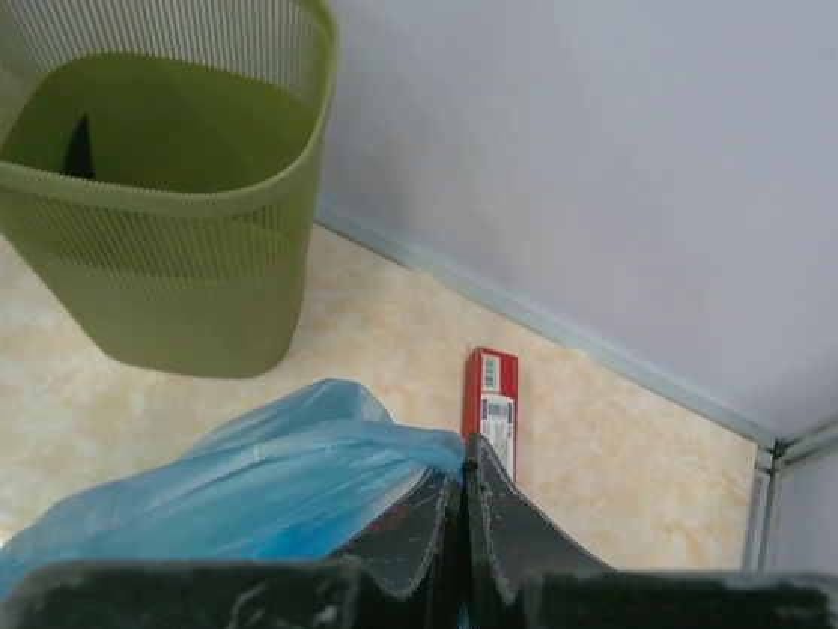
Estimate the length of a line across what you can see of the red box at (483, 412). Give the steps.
Physical size ~ 5.7 cm
Edges: (464, 412), (517, 413)
Apparent size = sqrt((517 - 464)**2 + (413 - 412)**2) = 53 px
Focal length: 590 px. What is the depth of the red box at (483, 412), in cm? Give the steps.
Distance from the camera = focal length * physical size / apparent size = 590 * 5.7 / 53 = 63.5 cm
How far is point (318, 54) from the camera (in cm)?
47.1
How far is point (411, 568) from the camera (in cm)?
7.0
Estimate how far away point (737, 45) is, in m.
0.435
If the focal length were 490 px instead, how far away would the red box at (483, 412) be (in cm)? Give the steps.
Distance from the camera = focal length * physical size / apparent size = 490 * 5.7 / 53 = 52.7 cm
